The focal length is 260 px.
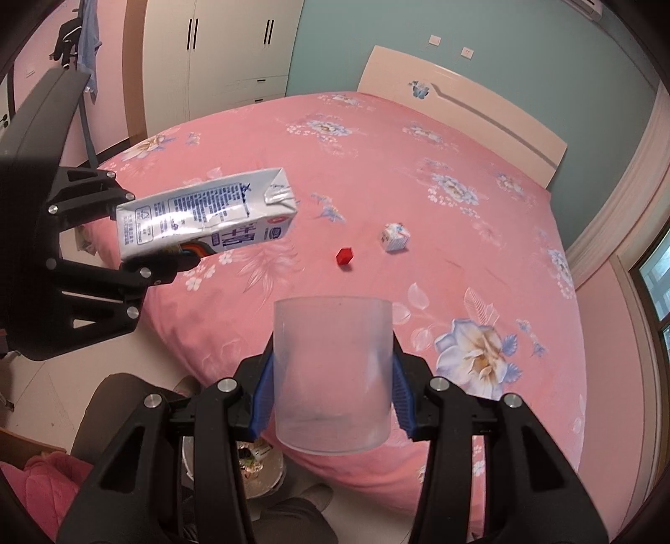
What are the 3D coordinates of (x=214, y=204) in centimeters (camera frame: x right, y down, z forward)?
(-7.3, -4.3, 14.4)

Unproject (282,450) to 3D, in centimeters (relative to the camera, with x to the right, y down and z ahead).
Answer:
(-9.3, 32.5, 38.8)

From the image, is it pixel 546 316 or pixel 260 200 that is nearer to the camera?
pixel 260 200

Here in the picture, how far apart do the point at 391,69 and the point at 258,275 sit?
213.7 cm

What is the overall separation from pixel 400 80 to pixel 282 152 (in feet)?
5.338

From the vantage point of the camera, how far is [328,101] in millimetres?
1370

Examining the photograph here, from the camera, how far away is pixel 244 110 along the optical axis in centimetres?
99.8

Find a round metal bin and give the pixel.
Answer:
(256, 469)

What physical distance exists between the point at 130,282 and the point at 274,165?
685mm

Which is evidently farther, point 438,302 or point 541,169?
point 541,169

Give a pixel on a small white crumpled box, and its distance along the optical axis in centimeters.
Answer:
[395,237], 53.8 centimeters

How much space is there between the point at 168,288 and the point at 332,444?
450 millimetres

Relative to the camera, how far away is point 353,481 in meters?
0.306

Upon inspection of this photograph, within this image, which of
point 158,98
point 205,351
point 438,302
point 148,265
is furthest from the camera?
point 158,98

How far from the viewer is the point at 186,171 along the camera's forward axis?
0.614m

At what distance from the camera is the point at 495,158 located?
1449 millimetres

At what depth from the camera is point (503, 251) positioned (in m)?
0.695

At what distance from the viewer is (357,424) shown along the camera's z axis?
0.077 meters

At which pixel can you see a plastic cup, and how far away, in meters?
(333,368), 0.079 meters

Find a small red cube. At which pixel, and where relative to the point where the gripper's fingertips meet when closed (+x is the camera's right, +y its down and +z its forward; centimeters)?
[344, 255], offset (2.3, -7.2, 36.3)

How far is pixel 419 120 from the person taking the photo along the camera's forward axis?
1527 mm
